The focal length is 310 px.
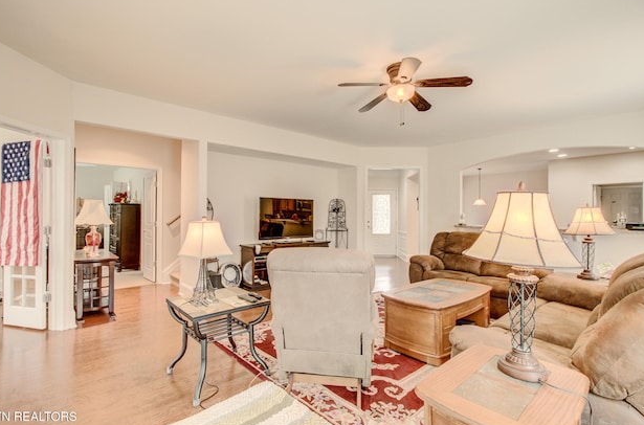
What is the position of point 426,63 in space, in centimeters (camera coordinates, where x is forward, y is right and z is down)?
(283, 94, -135)

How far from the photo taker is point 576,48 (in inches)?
101

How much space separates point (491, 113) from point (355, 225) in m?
3.06

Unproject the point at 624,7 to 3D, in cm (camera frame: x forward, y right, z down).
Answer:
(206, 197, -133)

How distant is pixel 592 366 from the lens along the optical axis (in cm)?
132

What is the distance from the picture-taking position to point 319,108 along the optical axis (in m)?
4.03

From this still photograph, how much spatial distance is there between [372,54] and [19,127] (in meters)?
3.24

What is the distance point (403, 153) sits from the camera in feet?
20.5

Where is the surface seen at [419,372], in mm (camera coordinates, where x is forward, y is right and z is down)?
(2505, 786, 1291)

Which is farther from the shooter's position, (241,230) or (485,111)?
(241,230)

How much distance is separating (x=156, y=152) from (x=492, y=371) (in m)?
5.69

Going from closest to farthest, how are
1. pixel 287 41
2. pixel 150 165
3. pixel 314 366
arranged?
pixel 314 366, pixel 287 41, pixel 150 165

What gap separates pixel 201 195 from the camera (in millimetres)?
4281

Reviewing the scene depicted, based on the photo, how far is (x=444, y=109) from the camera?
4044 mm

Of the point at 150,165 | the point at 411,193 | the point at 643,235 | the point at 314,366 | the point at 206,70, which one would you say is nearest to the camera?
the point at 314,366

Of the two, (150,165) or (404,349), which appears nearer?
(404,349)

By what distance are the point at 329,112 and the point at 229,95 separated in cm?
130

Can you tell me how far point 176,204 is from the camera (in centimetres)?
566

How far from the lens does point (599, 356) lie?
1.30 meters

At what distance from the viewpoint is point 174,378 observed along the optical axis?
92.4 inches

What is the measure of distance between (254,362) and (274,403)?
58 cm

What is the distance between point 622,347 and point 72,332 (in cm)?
435

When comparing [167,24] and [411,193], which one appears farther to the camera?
[411,193]
